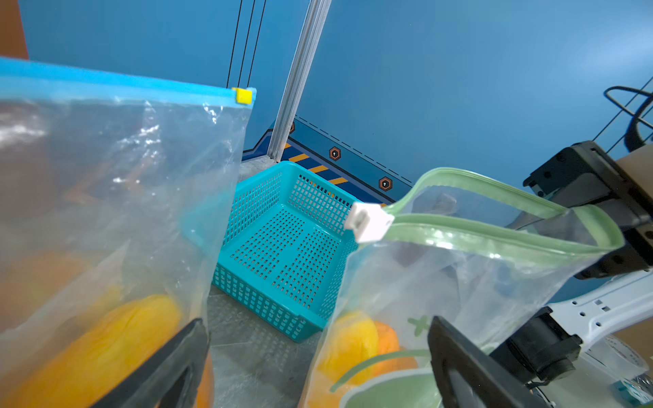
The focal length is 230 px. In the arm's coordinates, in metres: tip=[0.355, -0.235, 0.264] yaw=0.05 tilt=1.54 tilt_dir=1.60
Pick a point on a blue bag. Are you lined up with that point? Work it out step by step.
Blue bag: at (106, 176)
Where the gripper would land if lowered straight down: (320, 329)
Gap right in the picture ≈ -0.107 m
Gap up in the picture ≈ 0.037 m
Picture right, in the arm's axes = (cos(yaw), sin(yaw)) = (cos(0.05), sin(0.05)) = (0.999, 0.050)
Picture up, in the arm's axes = (-sin(yaw), cos(yaw)) = (-0.050, 0.999)
Move = gap right · picture right + gap up · picture up = -0.107 · (0.999, 0.050) + 0.037 · (-0.050, 0.999) = (-0.109, 0.032) m
New position = tip + move = (0.355, -0.235) + (-0.109, 0.032) = (0.246, -0.203) m
Distance to move = √((-0.109)² + 0.032²) = 0.114 m
Lined up (within 0.02 m)? 0.114 ≥ 0.02, so no
